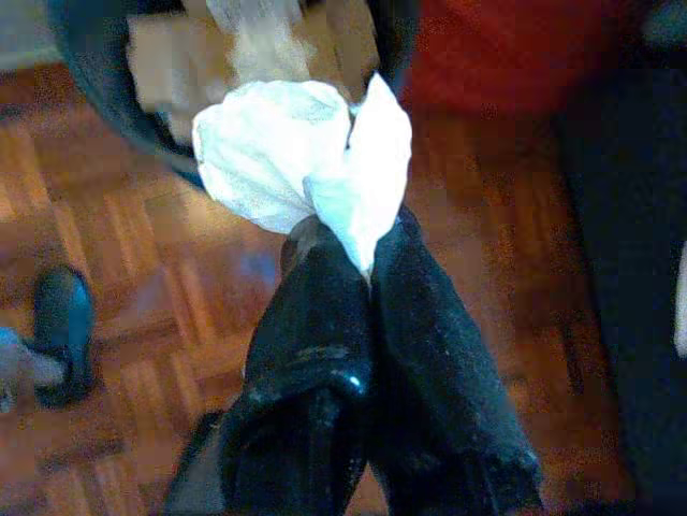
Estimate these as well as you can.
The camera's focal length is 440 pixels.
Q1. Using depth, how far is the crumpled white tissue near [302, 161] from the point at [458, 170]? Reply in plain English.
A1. The point at [458, 170] lies at a distance from the crumpled white tissue near [302, 161] of about 586 millimeters.

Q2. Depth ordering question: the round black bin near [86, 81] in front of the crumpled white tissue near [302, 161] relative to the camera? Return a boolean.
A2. false

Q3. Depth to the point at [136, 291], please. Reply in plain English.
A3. In camera coordinates, the point at [136, 291] has a depth of 594 millimeters.

